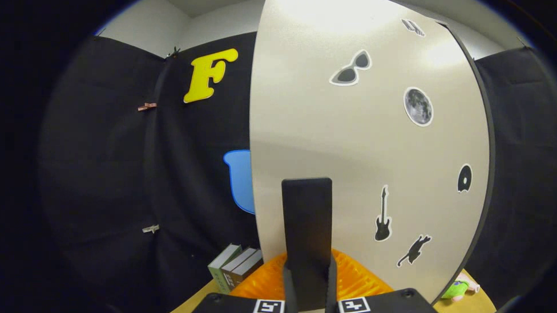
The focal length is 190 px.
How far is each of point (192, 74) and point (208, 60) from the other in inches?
4.36

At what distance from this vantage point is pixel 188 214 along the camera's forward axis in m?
0.736

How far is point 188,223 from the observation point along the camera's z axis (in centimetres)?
74.0

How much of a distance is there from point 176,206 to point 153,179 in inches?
7.65

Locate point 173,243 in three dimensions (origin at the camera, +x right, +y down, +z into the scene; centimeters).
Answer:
(-55.8, 47.4, 73.7)

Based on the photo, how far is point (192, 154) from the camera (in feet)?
2.456

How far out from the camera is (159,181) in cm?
76.6

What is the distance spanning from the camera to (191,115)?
755mm

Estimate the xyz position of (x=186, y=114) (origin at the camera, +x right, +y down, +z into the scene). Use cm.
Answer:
(-42.0, -21.9, 75.9)

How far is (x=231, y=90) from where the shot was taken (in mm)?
734

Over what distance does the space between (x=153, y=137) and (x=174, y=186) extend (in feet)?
0.957

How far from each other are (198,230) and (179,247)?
0.609ft

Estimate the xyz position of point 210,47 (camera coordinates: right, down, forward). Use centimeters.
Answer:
(-38.2, -64.6, 76.3)

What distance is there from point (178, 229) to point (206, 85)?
76.8 centimetres

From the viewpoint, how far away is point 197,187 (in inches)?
28.46

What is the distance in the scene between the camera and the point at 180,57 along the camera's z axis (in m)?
0.783

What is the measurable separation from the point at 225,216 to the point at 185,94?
0.659m
